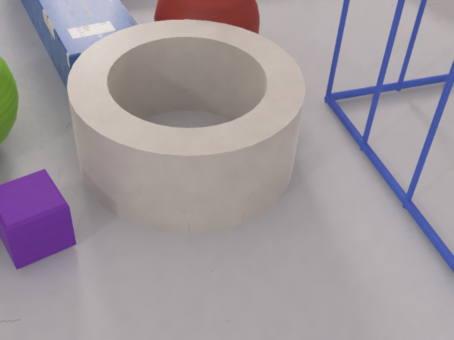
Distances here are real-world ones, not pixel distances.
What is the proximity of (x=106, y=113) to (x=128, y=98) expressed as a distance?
0.186 feet

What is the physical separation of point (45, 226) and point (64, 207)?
0.037 ft

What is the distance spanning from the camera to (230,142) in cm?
25.5

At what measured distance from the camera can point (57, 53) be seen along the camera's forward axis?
349 millimetres

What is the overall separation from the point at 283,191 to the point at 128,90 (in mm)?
97

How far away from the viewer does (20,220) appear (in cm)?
24.5

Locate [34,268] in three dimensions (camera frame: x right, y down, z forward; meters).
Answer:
(-0.083, 0.043, 0.261)

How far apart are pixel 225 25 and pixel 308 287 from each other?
14.9cm

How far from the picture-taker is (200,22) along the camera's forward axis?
1.077 feet

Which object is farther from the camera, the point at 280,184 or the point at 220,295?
the point at 280,184

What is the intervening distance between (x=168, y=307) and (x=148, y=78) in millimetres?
131

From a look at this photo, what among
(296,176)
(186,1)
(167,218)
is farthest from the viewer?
(186,1)

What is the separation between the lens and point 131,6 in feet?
1.431

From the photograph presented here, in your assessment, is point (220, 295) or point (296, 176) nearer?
point (220, 295)

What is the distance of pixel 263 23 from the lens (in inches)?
16.82

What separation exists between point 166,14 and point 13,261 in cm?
16.3

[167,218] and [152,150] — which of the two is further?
[167,218]

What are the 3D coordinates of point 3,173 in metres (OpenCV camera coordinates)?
(-0.112, 0.002, 0.304)

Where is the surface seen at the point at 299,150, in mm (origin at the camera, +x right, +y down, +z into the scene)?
(39, -11, 328)

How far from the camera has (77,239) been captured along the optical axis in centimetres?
27.5

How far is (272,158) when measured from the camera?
270 millimetres

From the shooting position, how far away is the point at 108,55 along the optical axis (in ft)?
0.984

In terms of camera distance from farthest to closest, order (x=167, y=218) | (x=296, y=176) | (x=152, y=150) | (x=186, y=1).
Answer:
(x=186, y=1), (x=296, y=176), (x=167, y=218), (x=152, y=150)
